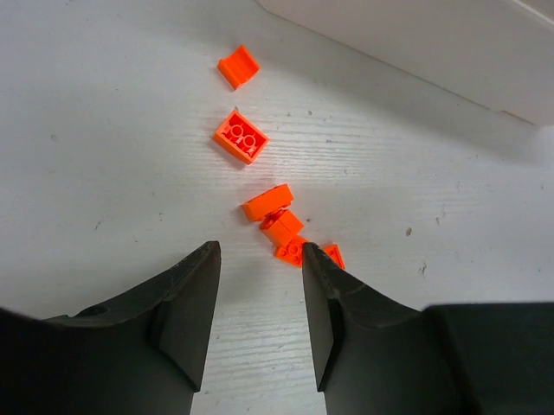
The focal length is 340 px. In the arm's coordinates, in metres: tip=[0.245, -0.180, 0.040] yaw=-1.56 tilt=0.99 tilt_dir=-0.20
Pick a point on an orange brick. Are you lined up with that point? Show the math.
Orange brick: pixel (278, 198)
Going straight down, the gripper lands at: (247, 246)
Offset right in the picture ≈ 0.012 m
Offset up in the picture ≈ 0.026 m
Picture right, in the arm's axes = (cos(yaw), sin(yaw)) = (cos(-1.56), sin(-1.56)) = (0.011, -1.000)
Picture up, in the arm's axes = (-sin(yaw), cos(yaw)) = (1.000, 0.011)
Move = offset right · picture right + offset up · picture up = 0.012 · (0.011, -1.000) + 0.026 · (1.000, 0.011) = (0.026, -0.012) m
Target = tip + move = (0.245, -0.180) + (0.026, -0.012) = (0.271, -0.192) m
Length of the move = √(0.026² + (-0.012)²) = 0.029 m
Lined up (within 0.02 m)? 0.029 ≥ 0.02, so no
